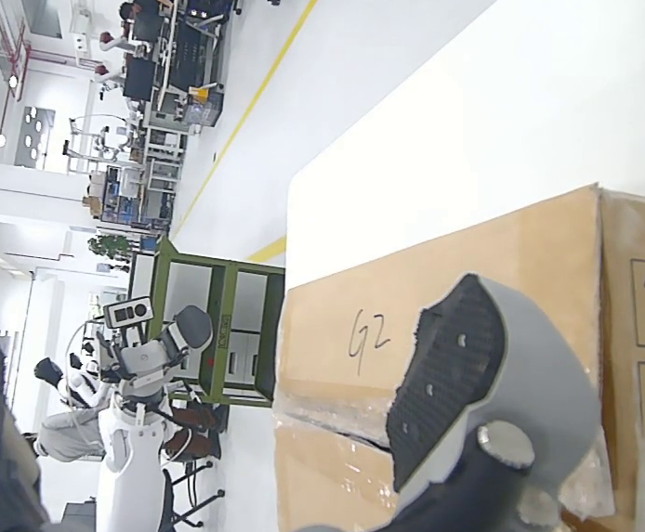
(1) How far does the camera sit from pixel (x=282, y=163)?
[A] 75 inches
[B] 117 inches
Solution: [B] 117 inches
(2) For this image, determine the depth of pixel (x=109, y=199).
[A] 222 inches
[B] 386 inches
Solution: [A] 222 inches
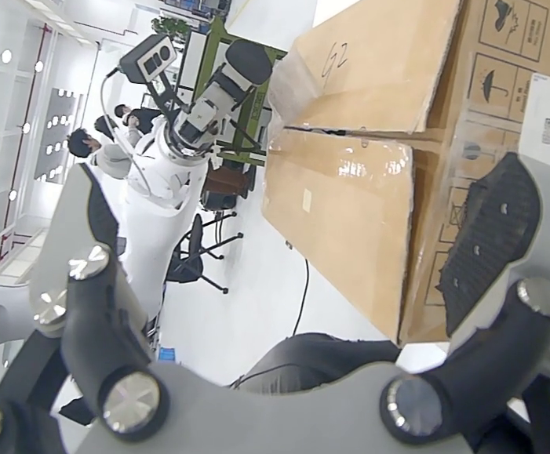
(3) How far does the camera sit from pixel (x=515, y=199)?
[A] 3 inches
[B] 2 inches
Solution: [A] 3 inches
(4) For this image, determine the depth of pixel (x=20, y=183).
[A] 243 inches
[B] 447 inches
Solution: [A] 243 inches
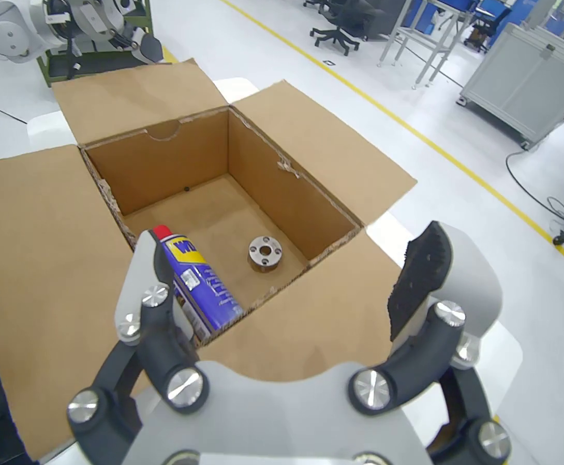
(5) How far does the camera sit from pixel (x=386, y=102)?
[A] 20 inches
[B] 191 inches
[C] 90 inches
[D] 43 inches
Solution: [C] 90 inches
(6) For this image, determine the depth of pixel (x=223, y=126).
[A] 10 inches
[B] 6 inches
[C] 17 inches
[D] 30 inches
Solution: [C] 17 inches
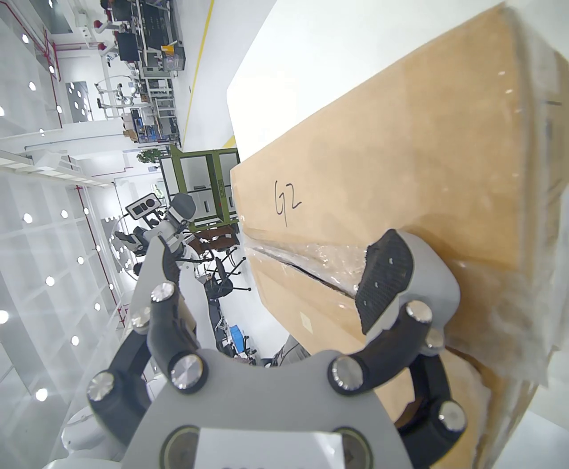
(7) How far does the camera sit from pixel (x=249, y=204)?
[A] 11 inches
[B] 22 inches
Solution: [A] 11 inches
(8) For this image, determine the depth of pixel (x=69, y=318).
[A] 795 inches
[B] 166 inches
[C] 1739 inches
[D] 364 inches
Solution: [B] 166 inches
